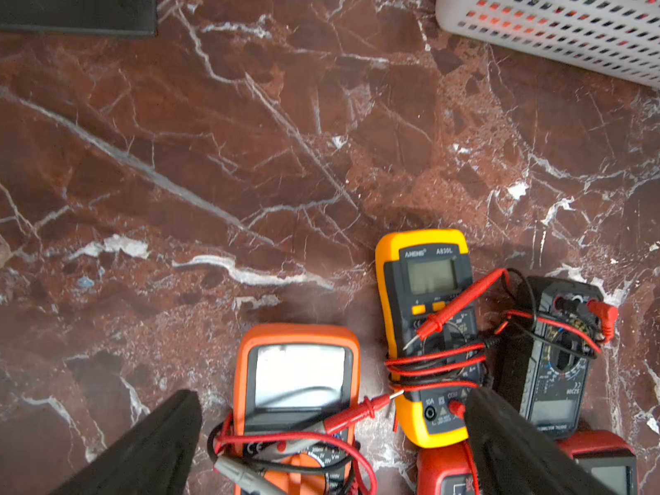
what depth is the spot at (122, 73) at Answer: 216 mm.
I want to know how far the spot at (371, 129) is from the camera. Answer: 241 mm.
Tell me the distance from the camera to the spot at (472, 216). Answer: 250 mm.
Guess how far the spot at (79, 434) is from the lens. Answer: 200 mm.
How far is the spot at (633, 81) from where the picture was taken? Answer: 283 mm.
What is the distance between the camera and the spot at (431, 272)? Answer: 206 mm.
